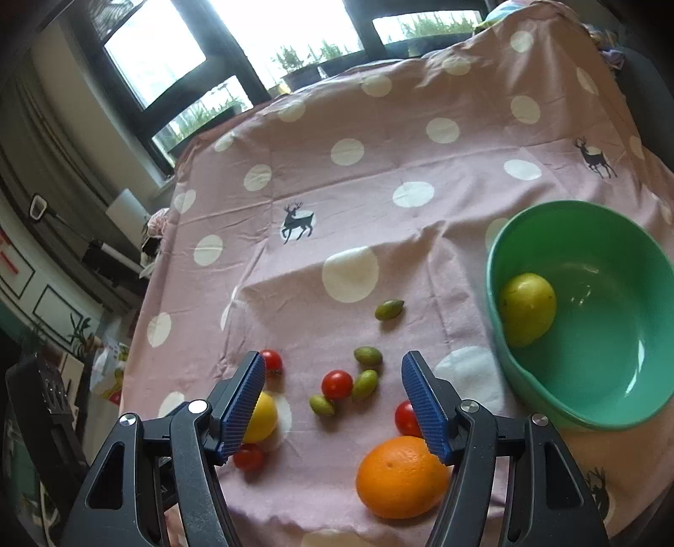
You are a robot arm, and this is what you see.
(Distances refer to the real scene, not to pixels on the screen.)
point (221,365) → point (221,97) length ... 128cm.
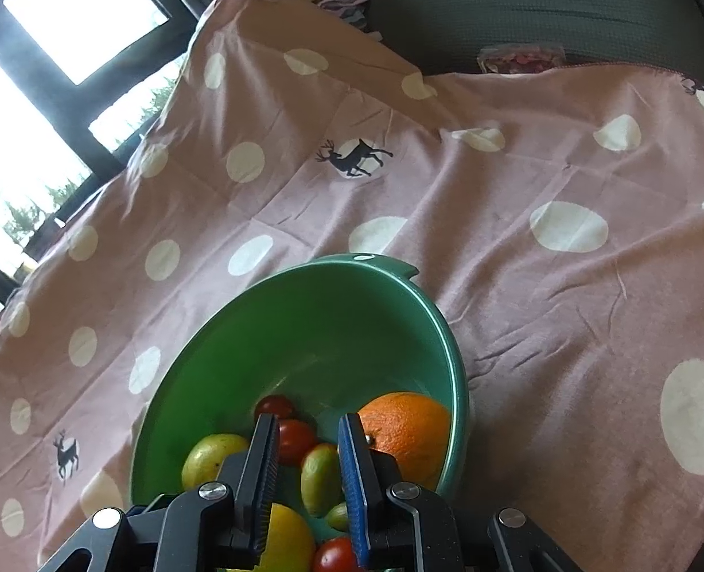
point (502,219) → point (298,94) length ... 36cm.
